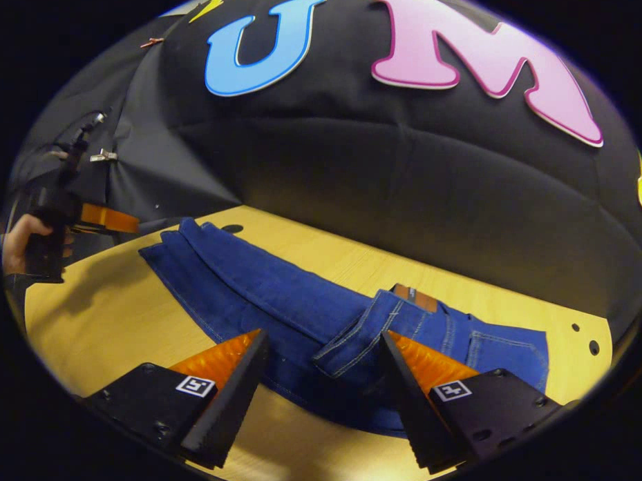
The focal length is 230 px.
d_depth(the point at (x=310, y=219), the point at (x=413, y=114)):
0.257 metres.
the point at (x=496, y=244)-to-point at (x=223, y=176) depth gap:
0.314 metres.
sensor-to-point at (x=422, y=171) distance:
0.294 metres.
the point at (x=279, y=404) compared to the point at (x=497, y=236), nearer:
The point at (x=279, y=404).
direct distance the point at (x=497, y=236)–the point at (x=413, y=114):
0.249 metres.
